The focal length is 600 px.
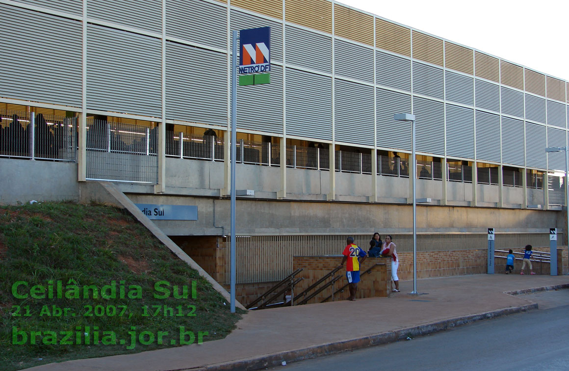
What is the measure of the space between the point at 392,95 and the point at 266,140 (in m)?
7.43

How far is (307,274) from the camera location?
20.9 meters

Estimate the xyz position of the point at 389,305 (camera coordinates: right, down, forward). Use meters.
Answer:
(2.78, 3.19, 15.95)

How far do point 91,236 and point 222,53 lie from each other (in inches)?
407

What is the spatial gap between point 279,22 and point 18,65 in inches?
417

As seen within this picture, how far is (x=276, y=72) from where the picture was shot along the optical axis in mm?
24156

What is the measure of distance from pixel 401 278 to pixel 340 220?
3709 mm

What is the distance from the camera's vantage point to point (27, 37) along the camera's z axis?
58.6ft

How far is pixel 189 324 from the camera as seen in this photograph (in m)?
11.6

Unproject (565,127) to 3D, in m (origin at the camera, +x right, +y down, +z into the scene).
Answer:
(18.86, -3.87, 40.47)

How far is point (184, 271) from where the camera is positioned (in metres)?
14.3

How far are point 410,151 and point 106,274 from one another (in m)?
19.6

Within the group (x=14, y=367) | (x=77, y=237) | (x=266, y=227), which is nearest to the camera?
(x=14, y=367)

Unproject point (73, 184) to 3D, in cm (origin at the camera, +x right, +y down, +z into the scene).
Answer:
(-646, -4, 1848)

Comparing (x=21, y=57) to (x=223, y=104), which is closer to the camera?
(x=21, y=57)

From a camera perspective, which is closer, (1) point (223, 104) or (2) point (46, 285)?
(2) point (46, 285)

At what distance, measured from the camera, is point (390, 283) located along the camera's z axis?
18.3 meters

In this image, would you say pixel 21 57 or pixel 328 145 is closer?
pixel 21 57

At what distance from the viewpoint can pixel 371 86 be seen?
27.8 meters

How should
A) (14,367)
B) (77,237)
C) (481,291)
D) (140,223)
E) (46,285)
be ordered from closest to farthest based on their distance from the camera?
(14,367)
(46,285)
(77,237)
(140,223)
(481,291)

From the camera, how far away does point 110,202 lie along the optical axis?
57.7 ft

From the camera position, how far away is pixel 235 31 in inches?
567

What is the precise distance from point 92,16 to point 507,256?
21151mm
